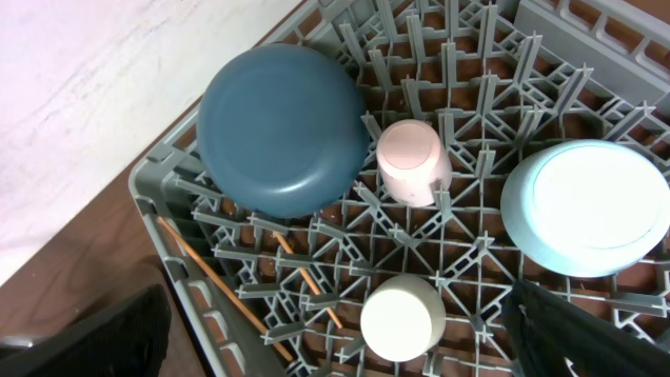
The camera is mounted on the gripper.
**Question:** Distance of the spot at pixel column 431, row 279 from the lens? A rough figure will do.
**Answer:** Depth: 0.36 m.

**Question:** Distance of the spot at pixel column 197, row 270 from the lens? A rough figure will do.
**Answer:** Depth: 0.39 m.

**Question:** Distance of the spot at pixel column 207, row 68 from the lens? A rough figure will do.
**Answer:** Depth: 0.53 m.

